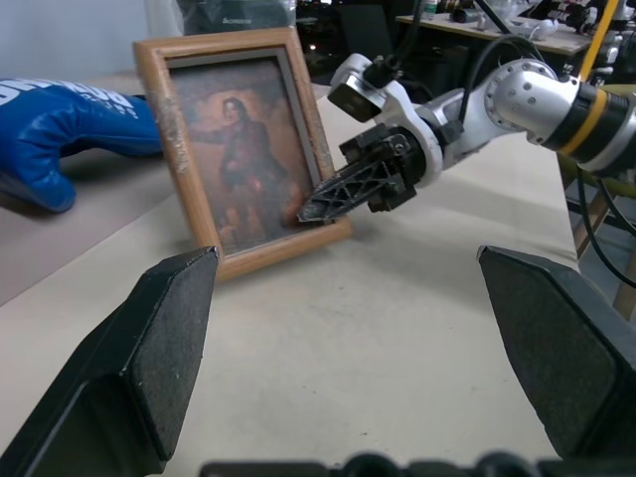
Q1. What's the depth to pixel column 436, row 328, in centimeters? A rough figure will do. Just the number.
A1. 27

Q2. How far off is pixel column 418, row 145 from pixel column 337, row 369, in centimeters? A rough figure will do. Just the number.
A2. 18

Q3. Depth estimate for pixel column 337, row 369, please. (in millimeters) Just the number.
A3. 238

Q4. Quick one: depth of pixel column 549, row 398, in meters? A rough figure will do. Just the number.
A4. 0.07

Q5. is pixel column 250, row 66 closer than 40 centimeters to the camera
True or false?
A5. true

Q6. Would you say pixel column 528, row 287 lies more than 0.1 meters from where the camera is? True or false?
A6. false

